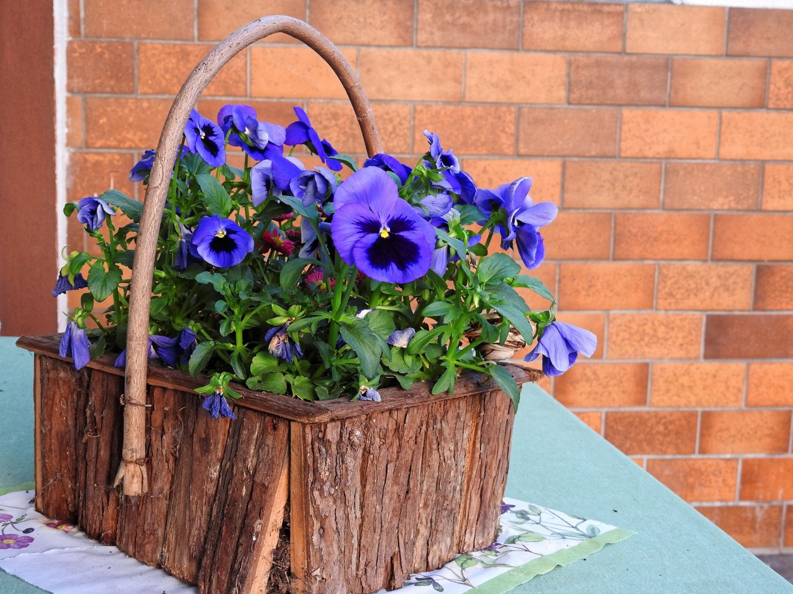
A ruler laid along the purple pansy flower @ x=379, y=229 would read about 7.6 centimetres.
To fit around the purple pansy flower @ x=379, y=229, the fingers should spread 5.4 centimetres.
The estimate for the length of the pansy foliage @ x=319, y=267 is 37.8 centimetres.
